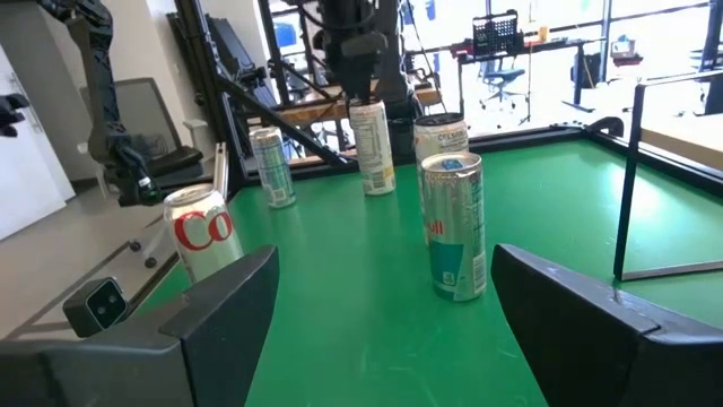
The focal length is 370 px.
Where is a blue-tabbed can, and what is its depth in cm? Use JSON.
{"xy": [453, 202], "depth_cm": 32.1}
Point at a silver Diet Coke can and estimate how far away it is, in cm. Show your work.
Location: (197, 215)
Opposite edges: (174, 241), (230, 219)
Size in the image = √((230 − 174)² + (241 − 219)²) = 60 px
True size ≈ 6.1 cm
Distance = focal length × true size ÷ size in the image = 370 × 6.1 ÷ 60 = 37.6 cm
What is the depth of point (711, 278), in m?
0.334
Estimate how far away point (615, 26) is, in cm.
334.8
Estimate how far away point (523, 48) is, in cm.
336.8
